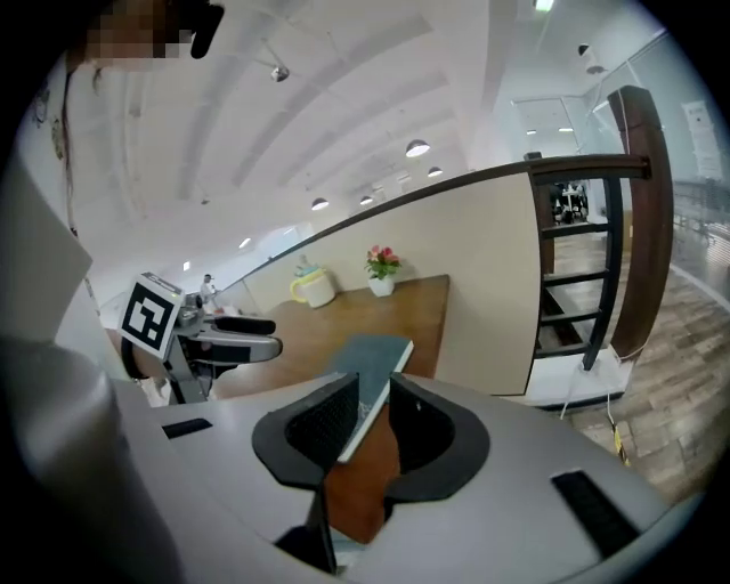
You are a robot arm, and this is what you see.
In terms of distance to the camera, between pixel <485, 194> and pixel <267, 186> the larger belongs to pixel <267, 186>.
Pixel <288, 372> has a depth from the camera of 33.5 centimeters.
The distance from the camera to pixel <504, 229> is 40.1 centimeters.
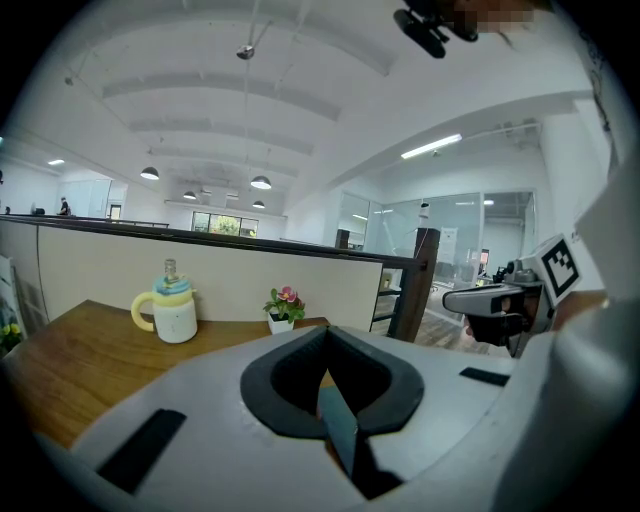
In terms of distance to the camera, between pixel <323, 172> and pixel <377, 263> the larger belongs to pixel <323, 172>.
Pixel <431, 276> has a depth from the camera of 102.9 centimeters.
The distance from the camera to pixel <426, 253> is 102.7 centimeters.
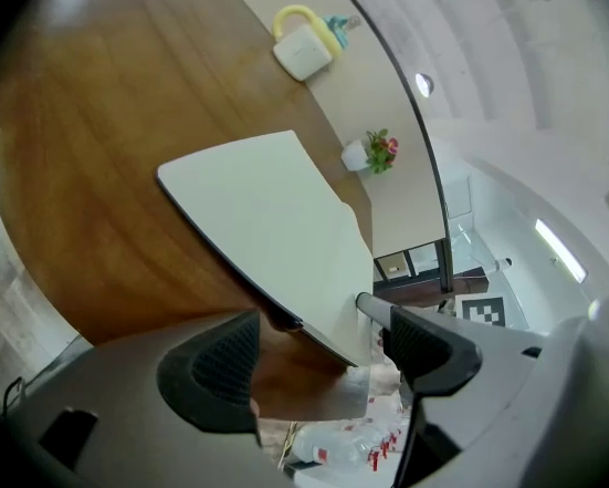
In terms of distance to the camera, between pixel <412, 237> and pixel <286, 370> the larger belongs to pixel <412, 237>.
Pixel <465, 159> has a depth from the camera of 177.1 centimeters.
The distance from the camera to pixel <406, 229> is 60.0 centimeters.
